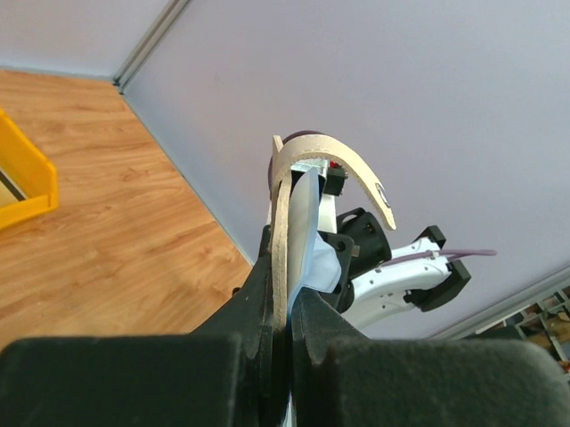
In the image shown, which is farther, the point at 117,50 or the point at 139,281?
the point at 117,50

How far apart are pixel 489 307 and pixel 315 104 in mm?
602

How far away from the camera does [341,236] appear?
0.303 metres

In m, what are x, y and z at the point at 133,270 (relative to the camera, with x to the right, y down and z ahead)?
(-0.267, 0.101, 0.674)

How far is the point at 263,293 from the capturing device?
104mm

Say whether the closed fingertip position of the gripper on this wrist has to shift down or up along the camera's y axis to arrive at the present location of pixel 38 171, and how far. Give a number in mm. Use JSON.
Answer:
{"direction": "up", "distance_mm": 84}

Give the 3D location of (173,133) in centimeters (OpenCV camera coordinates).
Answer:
(-29.9, -21.3, 103.1)

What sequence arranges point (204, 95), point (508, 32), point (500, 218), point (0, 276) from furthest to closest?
1. point (204, 95)
2. point (500, 218)
3. point (508, 32)
4. point (0, 276)

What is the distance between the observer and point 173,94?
3.294 ft

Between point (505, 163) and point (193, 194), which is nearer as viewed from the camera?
point (505, 163)

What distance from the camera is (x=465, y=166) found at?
2.642 ft

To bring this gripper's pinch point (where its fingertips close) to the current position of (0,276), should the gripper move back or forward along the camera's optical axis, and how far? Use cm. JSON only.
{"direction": "forward", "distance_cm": 35.6}

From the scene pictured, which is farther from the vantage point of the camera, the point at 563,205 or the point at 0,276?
the point at 563,205

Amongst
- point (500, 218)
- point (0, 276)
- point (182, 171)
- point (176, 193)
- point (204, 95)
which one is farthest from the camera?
point (182, 171)

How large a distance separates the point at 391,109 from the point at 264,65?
1.030 ft

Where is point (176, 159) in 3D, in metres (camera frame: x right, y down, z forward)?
(-0.294, -0.146, 1.045)

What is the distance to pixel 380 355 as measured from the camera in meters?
0.033

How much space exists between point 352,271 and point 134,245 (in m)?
0.467

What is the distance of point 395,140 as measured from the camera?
2.762 feet

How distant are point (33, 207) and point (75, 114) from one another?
1.068ft

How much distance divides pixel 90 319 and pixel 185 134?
0.587 meters

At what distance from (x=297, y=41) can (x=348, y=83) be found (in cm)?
15.2

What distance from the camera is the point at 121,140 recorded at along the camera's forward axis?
867 millimetres

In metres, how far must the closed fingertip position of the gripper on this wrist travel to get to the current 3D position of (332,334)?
0.072

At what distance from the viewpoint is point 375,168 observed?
872 mm

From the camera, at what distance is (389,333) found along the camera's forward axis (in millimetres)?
947

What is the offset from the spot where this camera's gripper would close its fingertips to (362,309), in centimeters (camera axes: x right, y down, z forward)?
(12.0, 12.8, 44.6)
